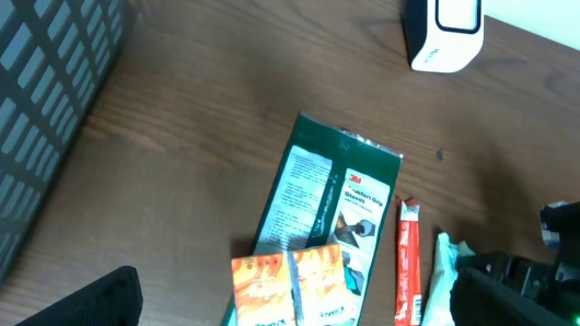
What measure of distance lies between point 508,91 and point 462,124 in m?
0.12

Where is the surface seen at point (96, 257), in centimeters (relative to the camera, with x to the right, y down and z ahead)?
(-18.6, 9.1, 34.2)

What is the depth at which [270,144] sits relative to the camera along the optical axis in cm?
41.8

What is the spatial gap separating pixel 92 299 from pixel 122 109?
1.162ft

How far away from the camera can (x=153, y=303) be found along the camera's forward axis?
0.34 m

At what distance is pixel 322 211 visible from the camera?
15.70 inches

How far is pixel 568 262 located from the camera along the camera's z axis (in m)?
0.33

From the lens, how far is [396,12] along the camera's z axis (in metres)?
0.53

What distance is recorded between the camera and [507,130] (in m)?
0.52

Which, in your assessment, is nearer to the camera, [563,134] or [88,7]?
[88,7]

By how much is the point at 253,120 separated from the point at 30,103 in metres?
0.23

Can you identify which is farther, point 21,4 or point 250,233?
point 250,233

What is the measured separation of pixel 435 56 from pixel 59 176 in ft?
1.54

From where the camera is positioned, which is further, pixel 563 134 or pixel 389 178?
pixel 563 134

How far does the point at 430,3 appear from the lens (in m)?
0.45

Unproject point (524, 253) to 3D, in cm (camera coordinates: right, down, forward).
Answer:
(31.1, 12.0, 46.3)

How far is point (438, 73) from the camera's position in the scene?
20.18 inches

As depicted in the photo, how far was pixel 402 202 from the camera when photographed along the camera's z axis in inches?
16.89

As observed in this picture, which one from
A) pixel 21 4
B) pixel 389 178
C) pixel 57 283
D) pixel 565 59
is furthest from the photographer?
pixel 565 59

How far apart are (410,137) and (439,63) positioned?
0.12 m

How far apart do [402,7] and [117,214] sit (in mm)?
481

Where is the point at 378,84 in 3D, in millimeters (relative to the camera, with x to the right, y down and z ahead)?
(119, -106, 480)

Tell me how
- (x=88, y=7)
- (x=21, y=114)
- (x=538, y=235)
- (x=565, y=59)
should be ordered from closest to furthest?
(x=21, y=114), (x=88, y=7), (x=538, y=235), (x=565, y=59)
